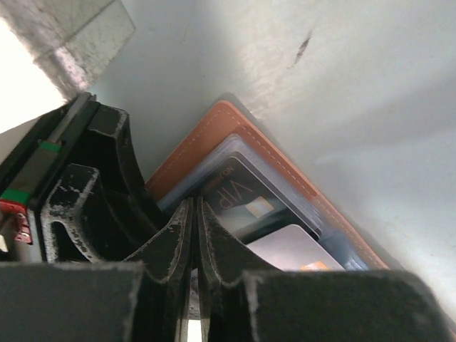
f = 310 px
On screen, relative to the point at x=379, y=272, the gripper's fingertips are higher.
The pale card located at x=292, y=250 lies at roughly 137mm from the camera.
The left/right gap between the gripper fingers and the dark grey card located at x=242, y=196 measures 21mm right.
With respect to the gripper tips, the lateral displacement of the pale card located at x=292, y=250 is 44mm right.
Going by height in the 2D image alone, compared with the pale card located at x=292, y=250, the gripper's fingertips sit higher.
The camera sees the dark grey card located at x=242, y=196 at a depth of 137mm.
